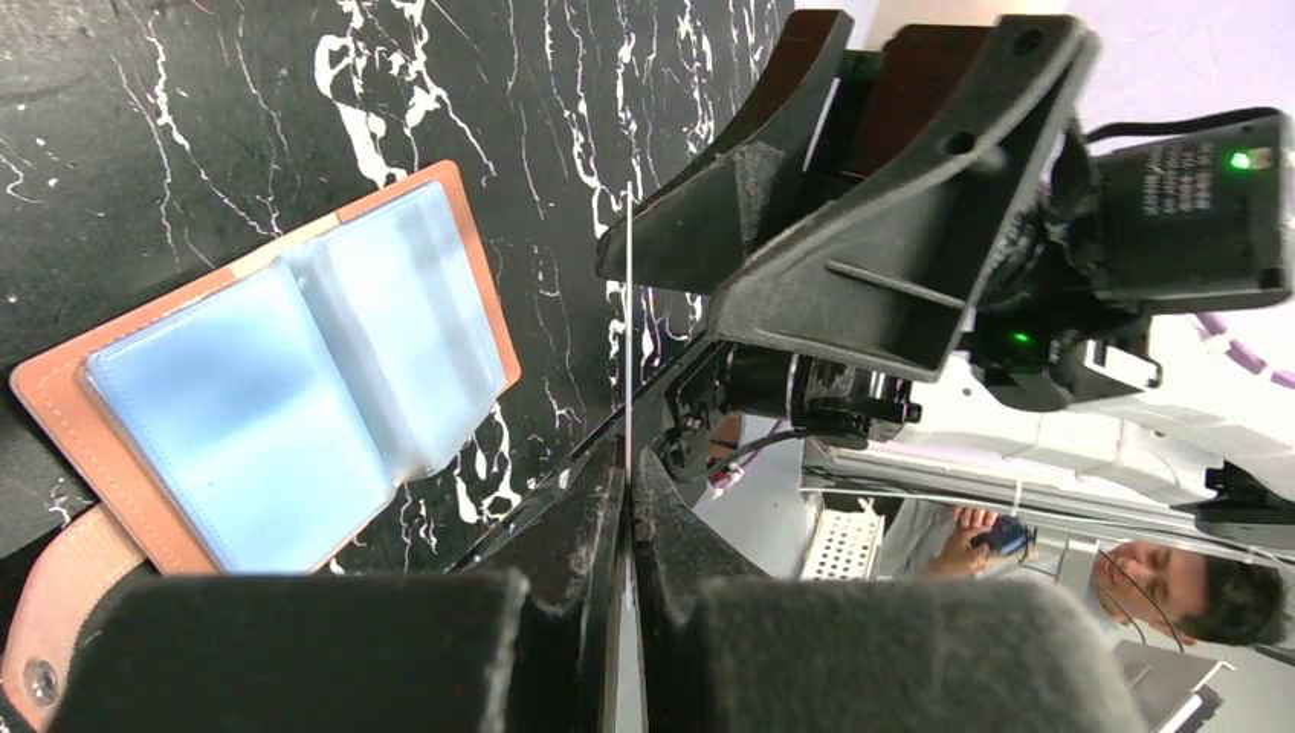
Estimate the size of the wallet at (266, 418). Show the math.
Real size ≈ 15.7 cm
Opposite edges: (103, 498), (499, 305)
Size in the image = √((499 - 103)² + (498 - 305)²) = 441 px
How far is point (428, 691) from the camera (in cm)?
3.0
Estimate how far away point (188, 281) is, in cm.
18.7
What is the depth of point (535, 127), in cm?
31.2
